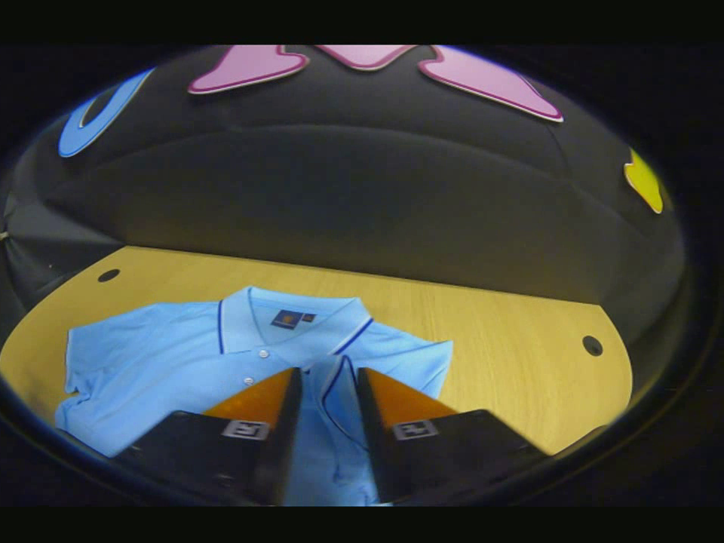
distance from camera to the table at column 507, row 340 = 0.27 m
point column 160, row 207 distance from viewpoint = 0.27 m
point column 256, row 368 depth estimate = 0.19 m
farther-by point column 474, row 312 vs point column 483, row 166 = 0.13 m
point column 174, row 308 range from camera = 0.23 m
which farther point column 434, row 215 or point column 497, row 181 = Point column 434, row 215
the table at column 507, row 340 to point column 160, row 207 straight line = 0.64 m
